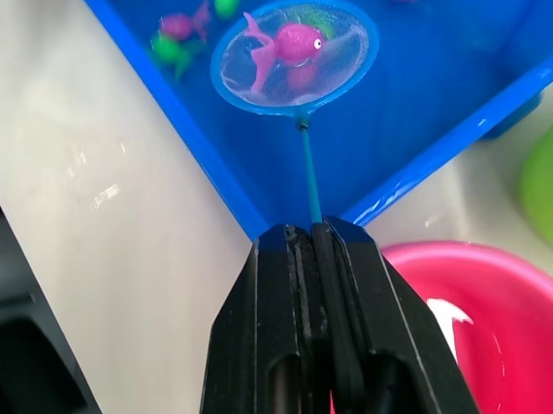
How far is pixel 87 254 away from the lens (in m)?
0.270

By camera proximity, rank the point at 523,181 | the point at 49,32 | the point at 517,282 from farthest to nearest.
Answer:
1. the point at 49,32
2. the point at 523,181
3. the point at 517,282

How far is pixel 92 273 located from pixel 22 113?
15.6 centimetres

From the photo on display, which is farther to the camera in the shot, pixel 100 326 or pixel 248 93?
pixel 100 326

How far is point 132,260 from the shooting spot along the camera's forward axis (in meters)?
0.261

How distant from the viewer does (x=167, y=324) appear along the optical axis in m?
0.244

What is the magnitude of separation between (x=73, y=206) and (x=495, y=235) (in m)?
0.286

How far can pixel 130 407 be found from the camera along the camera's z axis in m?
0.235

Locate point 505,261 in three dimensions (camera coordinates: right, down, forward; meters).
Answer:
(0.087, 0.021, 0.141)

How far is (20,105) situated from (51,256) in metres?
0.139

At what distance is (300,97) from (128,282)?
0.173m

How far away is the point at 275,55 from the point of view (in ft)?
0.605

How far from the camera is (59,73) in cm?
31.7

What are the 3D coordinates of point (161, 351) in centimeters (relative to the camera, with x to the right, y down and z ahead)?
(-7.3, 9.2, 24.1)

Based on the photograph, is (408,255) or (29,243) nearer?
(408,255)

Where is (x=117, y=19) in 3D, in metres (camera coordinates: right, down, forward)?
(-0.087, -0.103, 0.207)

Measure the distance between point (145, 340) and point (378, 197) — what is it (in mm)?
181

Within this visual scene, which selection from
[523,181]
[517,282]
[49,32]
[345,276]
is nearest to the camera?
[345,276]

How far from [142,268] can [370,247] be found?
21.9cm

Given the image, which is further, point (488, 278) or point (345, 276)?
point (488, 278)

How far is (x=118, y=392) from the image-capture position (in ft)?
0.783

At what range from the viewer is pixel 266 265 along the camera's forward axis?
69mm

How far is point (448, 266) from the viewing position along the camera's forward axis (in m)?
0.158
